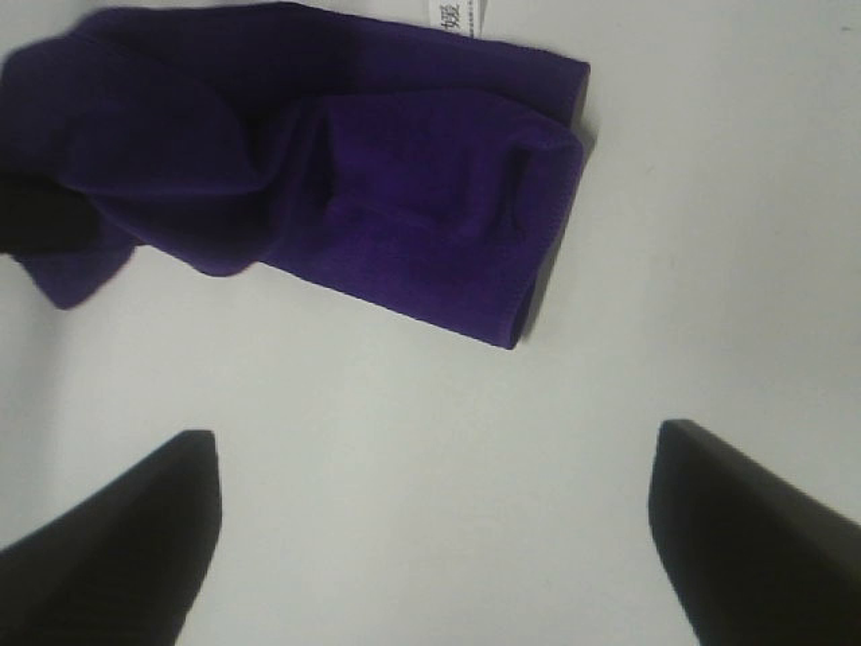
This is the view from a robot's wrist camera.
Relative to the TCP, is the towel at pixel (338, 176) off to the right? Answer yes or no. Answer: No.
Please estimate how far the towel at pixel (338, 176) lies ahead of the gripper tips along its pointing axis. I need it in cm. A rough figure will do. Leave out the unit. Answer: 22
